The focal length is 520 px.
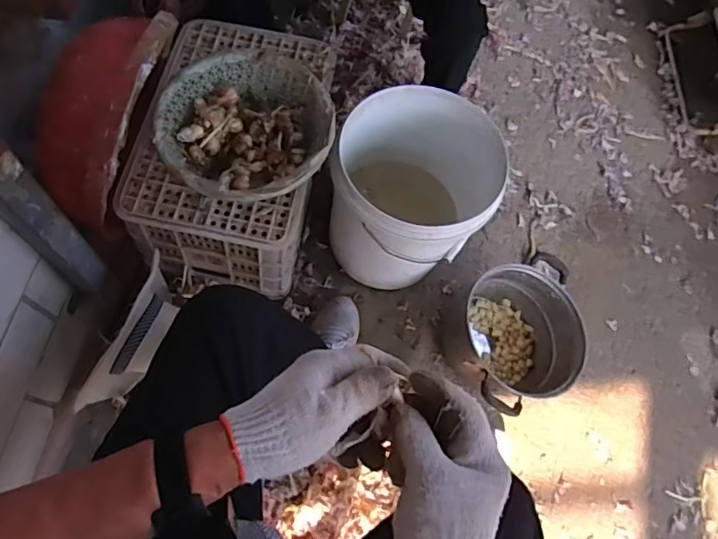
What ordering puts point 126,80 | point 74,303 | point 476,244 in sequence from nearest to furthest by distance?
point 126,80, point 74,303, point 476,244

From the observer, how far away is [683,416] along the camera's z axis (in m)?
1.607

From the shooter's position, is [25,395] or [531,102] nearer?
[25,395]

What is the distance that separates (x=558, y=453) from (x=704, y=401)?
571 mm

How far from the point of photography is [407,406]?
1.367 feet

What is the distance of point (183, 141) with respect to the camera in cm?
101.8

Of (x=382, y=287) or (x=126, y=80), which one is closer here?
(x=126, y=80)

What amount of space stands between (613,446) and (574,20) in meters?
1.633

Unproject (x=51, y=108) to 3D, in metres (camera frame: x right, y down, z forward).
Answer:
(-0.587, -0.308, 0.902)

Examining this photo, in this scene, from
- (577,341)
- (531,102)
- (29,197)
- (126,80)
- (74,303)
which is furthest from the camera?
(531,102)

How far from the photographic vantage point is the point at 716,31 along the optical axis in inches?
90.89

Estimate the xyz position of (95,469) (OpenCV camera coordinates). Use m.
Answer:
(-0.190, 0.144, 0.354)

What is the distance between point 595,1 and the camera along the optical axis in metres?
2.320

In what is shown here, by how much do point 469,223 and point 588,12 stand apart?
5.803 feet

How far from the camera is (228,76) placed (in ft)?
3.561

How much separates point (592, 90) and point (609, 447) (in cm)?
128.0

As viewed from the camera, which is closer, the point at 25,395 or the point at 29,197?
the point at 29,197

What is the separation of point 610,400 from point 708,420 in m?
0.361

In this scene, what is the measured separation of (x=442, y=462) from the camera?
1.276 feet

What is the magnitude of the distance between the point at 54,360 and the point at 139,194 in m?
0.384

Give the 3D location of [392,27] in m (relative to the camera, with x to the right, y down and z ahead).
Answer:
(0.101, -0.819, 1.735)

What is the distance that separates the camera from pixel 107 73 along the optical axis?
99.5 centimetres

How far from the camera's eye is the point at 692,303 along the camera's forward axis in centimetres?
177.1
